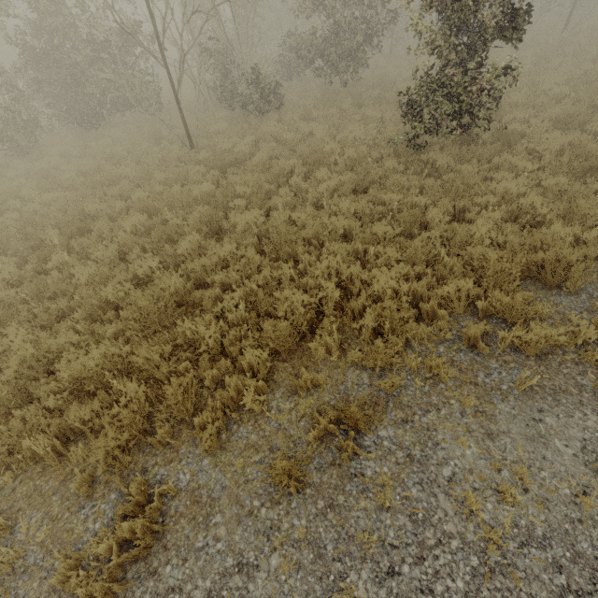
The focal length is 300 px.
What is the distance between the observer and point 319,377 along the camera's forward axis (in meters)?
3.97

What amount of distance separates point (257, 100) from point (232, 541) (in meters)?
15.4

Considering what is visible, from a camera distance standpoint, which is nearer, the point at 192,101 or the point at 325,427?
the point at 325,427

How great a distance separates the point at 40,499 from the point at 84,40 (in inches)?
695

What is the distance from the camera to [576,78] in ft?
36.7

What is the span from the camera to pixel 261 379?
13.6ft

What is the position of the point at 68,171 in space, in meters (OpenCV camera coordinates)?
(-8.73, -4.83, 11.33)

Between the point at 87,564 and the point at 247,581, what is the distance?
1661mm

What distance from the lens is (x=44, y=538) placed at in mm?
3203

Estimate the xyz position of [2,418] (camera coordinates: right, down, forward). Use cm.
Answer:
(-453, 182, 457)

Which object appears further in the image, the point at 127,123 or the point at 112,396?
the point at 127,123

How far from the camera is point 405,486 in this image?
3.11 meters

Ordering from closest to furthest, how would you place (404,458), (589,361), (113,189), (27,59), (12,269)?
(404,458), (589,361), (12,269), (113,189), (27,59)

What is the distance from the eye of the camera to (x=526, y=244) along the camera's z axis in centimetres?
500

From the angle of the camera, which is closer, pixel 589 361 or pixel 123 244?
pixel 589 361

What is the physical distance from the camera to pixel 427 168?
8.17 m

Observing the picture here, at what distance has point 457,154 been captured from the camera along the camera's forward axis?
27.4 ft

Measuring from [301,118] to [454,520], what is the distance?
14042 mm

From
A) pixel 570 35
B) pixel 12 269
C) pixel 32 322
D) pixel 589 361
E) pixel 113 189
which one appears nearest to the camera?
pixel 589 361

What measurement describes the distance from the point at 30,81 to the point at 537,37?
26.4 metres

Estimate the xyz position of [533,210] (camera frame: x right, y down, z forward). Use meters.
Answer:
(4.64, -1.75, 5.93)

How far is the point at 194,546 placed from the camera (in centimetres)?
298

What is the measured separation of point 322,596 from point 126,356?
4183 mm
